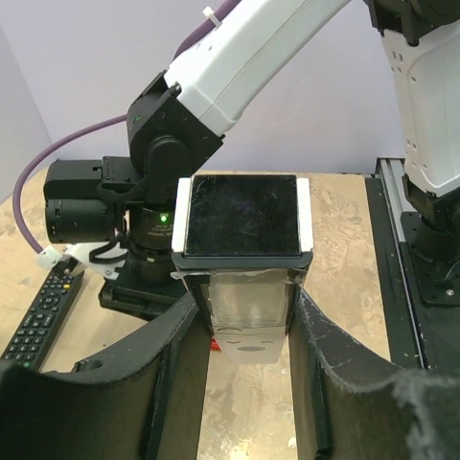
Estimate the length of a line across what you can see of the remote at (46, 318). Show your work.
Real size ≈ 5.0 cm
Opposite edges: (28, 308), (61, 326)
Size in pixels = sqrt((61 - 28)^2 + (326 - 308)^2) = 38 px
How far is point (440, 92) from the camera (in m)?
0.358
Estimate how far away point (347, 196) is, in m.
0.697
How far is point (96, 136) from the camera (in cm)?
83.0
